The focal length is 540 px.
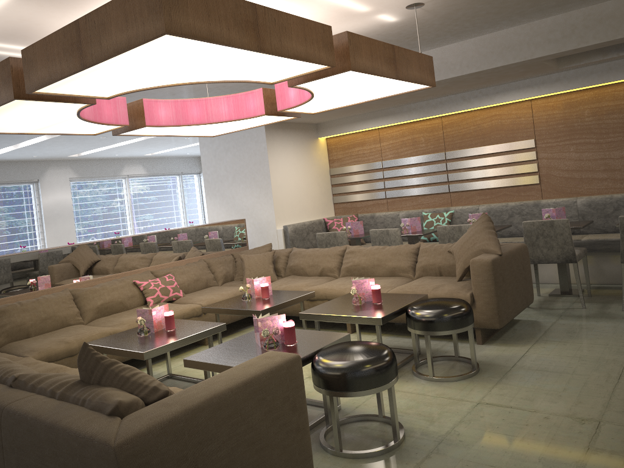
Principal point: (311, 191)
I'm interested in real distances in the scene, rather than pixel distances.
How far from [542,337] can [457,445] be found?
1732mm

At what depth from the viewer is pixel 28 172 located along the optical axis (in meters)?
10.8

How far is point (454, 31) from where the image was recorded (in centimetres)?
478

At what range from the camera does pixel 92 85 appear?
2.77 metres

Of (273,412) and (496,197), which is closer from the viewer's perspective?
(273,412)

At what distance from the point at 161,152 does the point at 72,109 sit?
9064 millimetres

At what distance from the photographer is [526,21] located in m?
4.72

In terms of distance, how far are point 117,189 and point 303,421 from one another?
11.4m

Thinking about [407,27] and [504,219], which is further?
[504,219]

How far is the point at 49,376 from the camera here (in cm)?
201

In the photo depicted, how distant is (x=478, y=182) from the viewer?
21.2 feet

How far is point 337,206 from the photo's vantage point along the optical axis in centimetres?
775

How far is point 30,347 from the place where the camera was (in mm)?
3653

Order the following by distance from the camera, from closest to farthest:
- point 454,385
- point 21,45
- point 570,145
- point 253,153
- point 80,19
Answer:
1. point 80,19
2. point 454,385
3. point 21,45
4. point 570,145
5. point 253,153

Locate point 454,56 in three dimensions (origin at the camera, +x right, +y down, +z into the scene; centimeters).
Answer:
(138, -130, 521)

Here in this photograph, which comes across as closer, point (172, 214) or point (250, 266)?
point (250, 266)

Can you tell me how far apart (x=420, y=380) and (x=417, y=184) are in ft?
12.8

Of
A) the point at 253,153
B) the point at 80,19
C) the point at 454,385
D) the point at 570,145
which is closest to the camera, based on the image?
the point at 80,19

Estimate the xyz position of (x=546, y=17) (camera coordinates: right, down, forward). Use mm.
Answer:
(2038, -1510, 4686)

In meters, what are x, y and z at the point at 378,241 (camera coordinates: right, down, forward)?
(0.70, 0.53, 5.67)

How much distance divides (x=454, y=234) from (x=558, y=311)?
111 centimetres

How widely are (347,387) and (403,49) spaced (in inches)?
87.5

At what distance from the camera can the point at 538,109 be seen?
6.00 m
